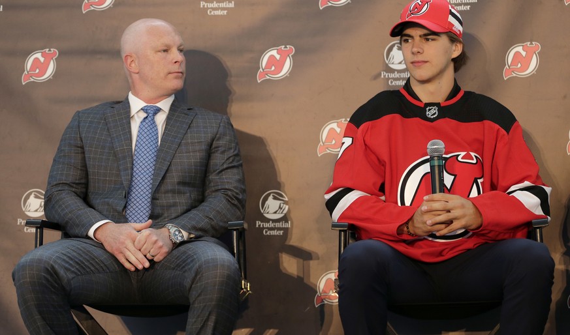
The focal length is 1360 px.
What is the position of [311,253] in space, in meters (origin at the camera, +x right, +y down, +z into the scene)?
(0.14, 0.46, 7.25)

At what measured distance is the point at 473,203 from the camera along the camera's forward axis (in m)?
5.29

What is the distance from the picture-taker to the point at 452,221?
17.2ft

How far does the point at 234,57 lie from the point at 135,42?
2.64ft

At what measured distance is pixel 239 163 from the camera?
21.3ft

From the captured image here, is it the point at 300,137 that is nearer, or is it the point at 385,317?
the point at 385,317

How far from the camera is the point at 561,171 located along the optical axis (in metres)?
7.03

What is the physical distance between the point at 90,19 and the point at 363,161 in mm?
2413

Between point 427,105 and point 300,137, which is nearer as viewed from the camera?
point 427,105

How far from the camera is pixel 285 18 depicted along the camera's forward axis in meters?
7.45

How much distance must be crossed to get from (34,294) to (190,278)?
0.61 metres

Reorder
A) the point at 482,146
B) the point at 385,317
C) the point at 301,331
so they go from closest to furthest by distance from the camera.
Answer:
the point at 385,317 → the point at 482,146 → the point at 301,331

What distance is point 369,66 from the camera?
7.31m

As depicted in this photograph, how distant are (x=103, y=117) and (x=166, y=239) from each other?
1069mm

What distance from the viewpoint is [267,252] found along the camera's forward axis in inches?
287

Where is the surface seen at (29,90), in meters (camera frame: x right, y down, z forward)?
(-1.42, -0.43, 7.57)

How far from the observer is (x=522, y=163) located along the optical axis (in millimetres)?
5750

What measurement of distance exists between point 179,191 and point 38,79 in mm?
1701

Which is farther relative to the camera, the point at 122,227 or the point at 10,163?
the point at 10,163

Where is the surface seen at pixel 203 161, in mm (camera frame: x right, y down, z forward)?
(-382, -26, 6379)

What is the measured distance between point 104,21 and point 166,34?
944 millimetres

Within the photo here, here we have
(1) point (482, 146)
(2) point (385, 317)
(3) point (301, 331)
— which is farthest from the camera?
(3) point (301, 331)

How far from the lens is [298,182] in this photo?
7.33m
